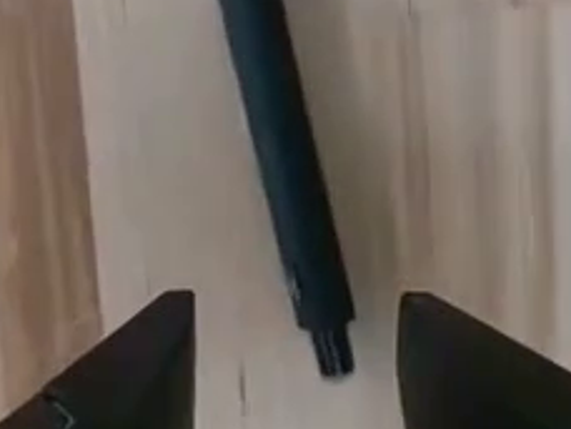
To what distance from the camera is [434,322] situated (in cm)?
9.5

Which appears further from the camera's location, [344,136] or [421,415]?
[344,136]

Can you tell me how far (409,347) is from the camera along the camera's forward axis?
0.100 metres

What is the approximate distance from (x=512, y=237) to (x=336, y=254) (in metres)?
0.030

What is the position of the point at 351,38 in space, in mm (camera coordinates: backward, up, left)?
(-132, 29, -11)

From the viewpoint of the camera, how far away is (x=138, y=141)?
0.133 metres

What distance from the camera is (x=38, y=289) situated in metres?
0.136

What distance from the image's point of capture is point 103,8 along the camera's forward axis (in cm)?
12.9

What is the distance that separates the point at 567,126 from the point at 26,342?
0.098m

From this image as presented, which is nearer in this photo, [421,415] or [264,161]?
[421,415]

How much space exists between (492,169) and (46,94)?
75 millimetres

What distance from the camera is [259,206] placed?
136 millimetres

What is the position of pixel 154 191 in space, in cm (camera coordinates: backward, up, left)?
(-13.4, 0.4, 2.2)

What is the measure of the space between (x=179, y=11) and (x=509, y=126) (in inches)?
2.27

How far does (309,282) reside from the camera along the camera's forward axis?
0.135 metres

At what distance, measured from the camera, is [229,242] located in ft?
0.449

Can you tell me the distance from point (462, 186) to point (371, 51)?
1.07 inches

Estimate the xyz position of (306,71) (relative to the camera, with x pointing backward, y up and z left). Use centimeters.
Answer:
(-13.2, 2.3, -0.3)

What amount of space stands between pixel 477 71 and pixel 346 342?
0.050m

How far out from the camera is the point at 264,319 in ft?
0.458
